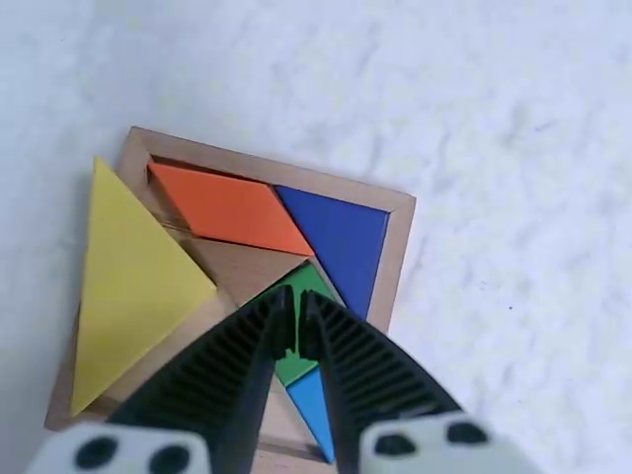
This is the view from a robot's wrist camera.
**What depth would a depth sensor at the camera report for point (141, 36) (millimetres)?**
198 millimetres.

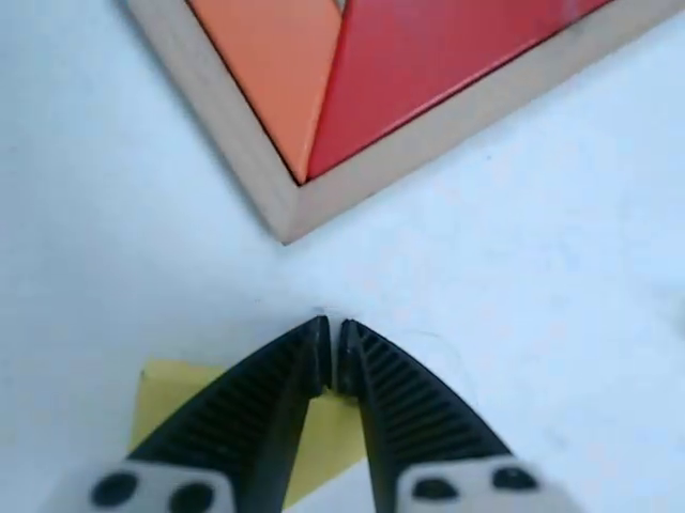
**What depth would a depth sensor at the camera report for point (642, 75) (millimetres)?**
150 millimetres.

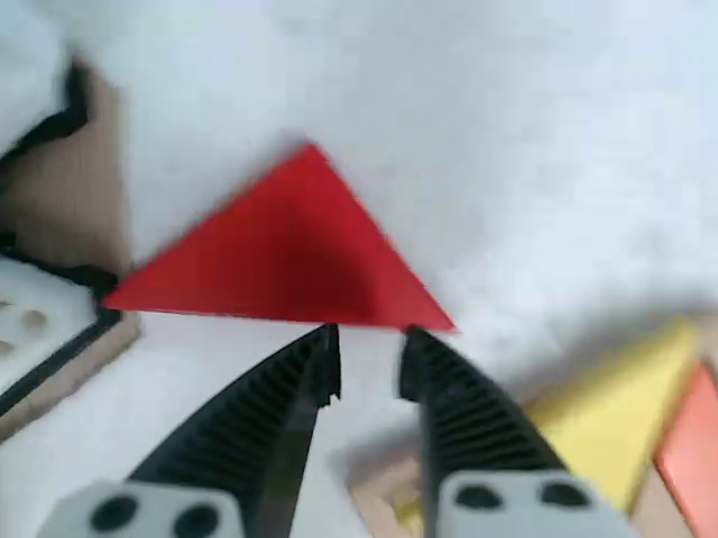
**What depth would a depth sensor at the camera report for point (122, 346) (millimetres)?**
148 millimetres.

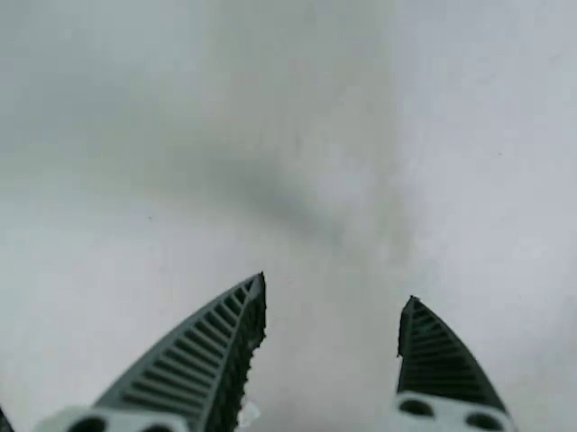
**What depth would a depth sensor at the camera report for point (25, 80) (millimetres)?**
145 millimetres.

